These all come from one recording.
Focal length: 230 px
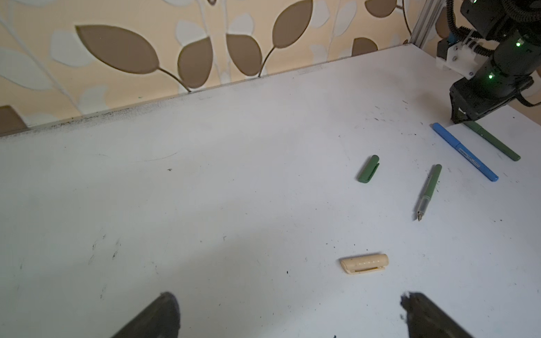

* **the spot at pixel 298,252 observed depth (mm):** 290
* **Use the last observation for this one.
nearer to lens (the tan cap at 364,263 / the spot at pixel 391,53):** tan cap at 364,263
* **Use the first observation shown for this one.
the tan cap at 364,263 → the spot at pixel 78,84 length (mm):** 538
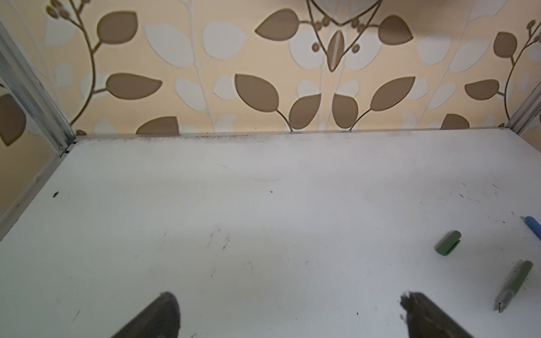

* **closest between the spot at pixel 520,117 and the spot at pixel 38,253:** spot at pixel 38,253
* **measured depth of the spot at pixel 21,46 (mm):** 465
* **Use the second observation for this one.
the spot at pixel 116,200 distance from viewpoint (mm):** 428
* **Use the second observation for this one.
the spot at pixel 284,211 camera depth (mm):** 407
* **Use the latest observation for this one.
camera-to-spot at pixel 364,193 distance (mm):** 436
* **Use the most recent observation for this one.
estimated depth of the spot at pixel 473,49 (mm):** 494
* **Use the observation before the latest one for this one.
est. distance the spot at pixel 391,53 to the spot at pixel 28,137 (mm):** 792
